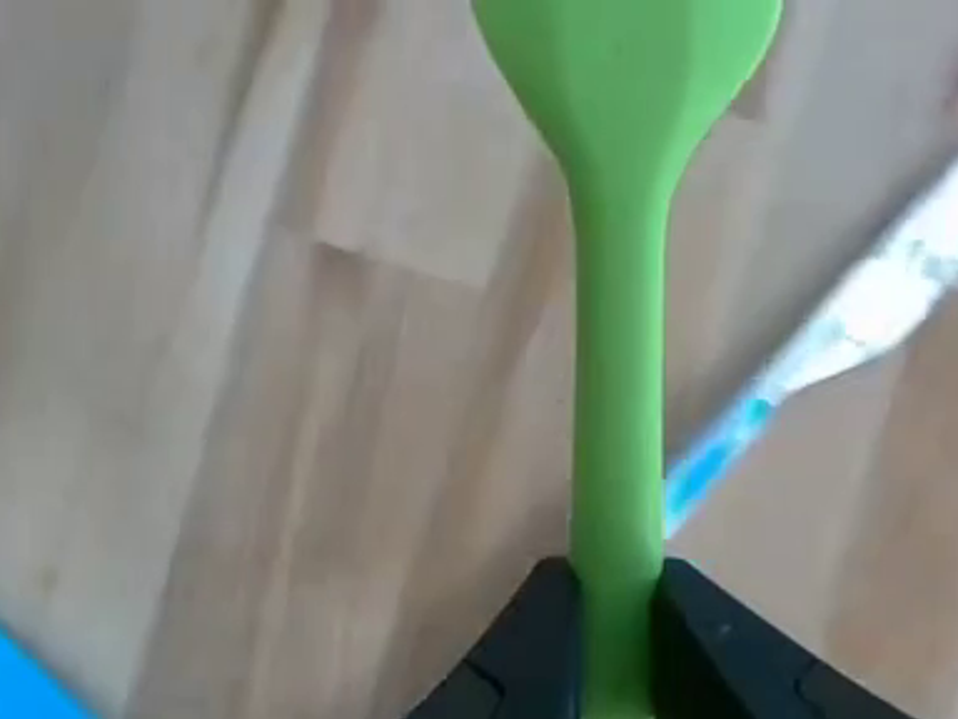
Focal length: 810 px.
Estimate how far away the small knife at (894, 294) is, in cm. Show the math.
Physical span: about 1.9 cm
Endpoints: (858, 260), (922, 320)
Span in pixels = sqrt((922 - 858)^2 + (320 - 260)^2) = 88 px
Distance from the camera = focal length * physical span / span in pixels = 810 * 1.9 / 88 = 17.5 cm
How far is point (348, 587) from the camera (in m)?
0.157
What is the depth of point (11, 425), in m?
0.147
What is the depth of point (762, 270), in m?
0.167
